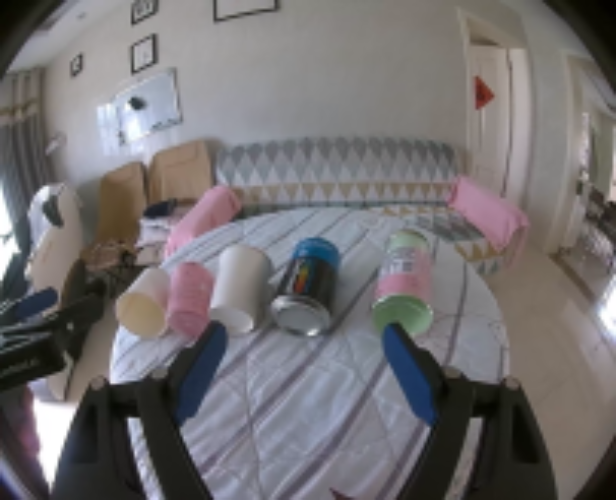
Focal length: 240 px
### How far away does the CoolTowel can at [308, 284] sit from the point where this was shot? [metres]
0.23 m

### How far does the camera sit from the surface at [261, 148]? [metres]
1.27 m

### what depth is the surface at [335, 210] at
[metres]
0.50 m

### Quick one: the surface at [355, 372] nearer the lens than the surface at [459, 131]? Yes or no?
yes

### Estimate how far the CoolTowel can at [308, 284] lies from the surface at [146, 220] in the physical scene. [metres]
1.34 m

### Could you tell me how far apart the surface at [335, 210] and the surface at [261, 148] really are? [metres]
1.01 m

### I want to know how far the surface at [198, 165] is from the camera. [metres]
1.30 m

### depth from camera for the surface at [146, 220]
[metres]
1.16 m

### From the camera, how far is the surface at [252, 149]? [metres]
1.27 m

